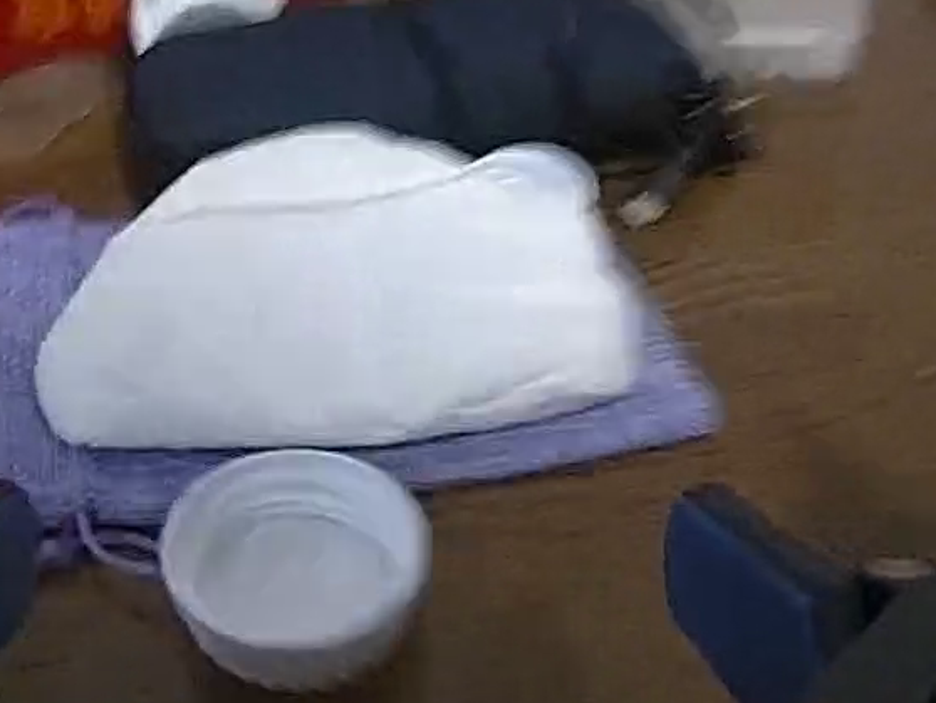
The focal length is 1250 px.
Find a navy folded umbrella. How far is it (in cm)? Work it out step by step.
Position in the image: (405, 72)
Edge pixels: (121, 107), (702, 68)
Apparent size = √((702 − 121)² + (107 − 68)²) = 582 px
True size ≈ 14.2 cm
Distance = focal length × true size ÷ apparent size = 1250 × 14.2 ÷ 582 = 30.5 cm
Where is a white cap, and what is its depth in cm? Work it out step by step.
Position in the image: (296, 562)
Edge pixels: (160, 572), (431, 572)
Apparent size = 431 − 160 = 271 px
True size ≈ 4.2 cm
Distance = focal length × true size ÷ apparent size = 1250 × 4.2 ÷ 271 = 19.4 cm
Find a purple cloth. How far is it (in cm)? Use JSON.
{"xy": [19, 341], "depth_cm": 23.6}
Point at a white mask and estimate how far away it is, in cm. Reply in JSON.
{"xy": [354, 307], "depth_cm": 23.5}
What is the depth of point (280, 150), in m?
0.267
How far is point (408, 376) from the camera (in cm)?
22.6
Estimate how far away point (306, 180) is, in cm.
25.9
